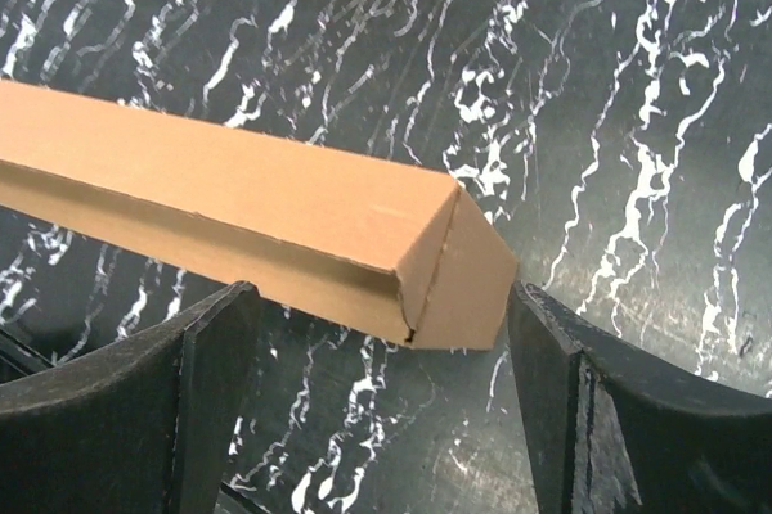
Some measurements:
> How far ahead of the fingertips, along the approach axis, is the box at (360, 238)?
1.3 inches
